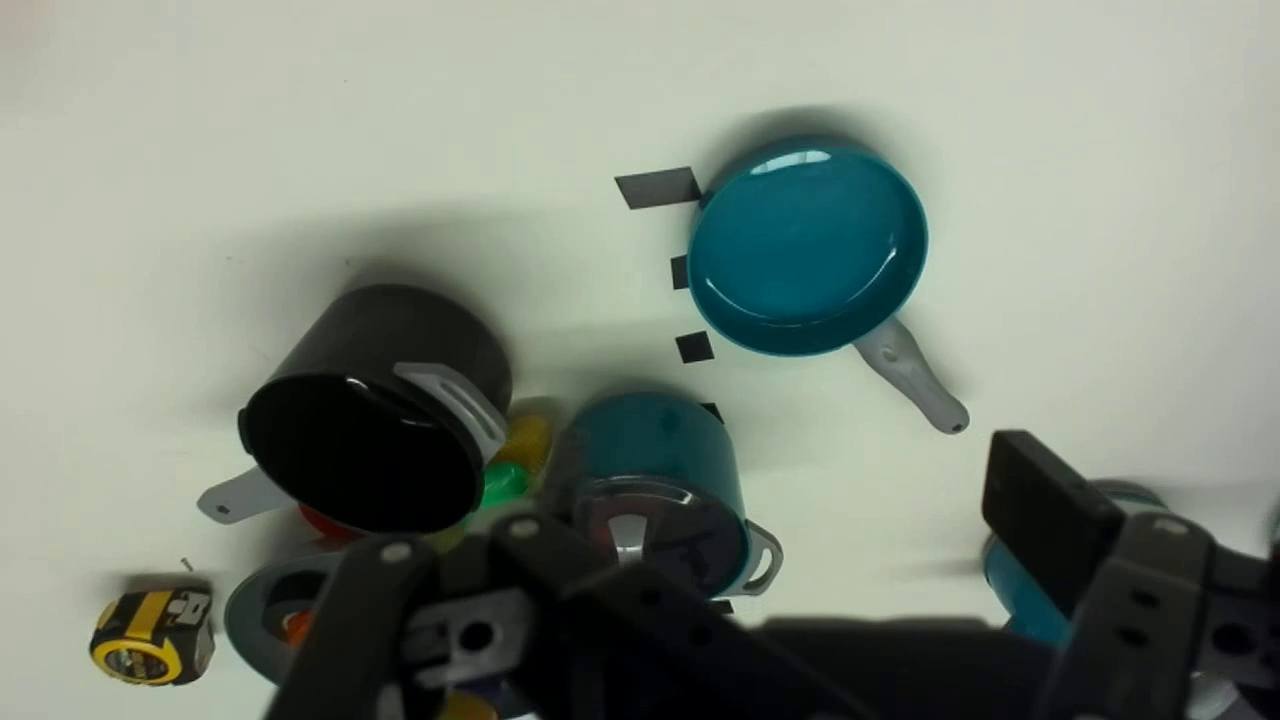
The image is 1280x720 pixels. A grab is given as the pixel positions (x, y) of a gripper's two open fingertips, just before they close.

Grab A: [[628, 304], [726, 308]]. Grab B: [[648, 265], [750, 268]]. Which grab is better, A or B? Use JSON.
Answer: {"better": "B", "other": "finger_hits_object"}

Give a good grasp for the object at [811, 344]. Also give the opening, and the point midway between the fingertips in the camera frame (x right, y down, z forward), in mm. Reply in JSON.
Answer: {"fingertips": [[864, 218], [937, 189]], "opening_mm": 35, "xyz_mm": [124, -76, 354]}

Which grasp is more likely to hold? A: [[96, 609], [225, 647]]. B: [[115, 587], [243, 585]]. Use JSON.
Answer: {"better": "A", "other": "slips"}

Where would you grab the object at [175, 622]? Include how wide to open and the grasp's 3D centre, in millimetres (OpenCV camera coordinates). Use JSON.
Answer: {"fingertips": [[99, 600], [226, 644]], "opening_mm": 89, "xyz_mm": [-346, 190, 533]}

